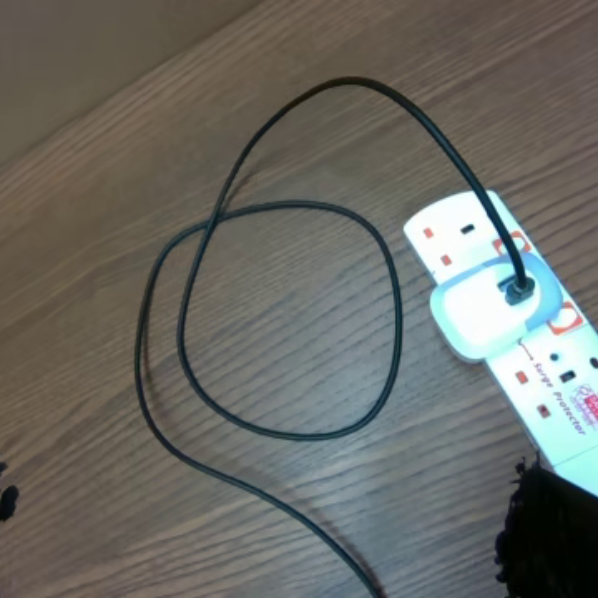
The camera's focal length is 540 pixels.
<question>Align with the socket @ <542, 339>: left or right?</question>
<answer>right</answer>
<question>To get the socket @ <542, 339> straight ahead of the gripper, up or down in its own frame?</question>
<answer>down</answer>
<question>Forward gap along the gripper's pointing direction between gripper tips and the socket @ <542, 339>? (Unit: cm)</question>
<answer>21.3 cm</answer>
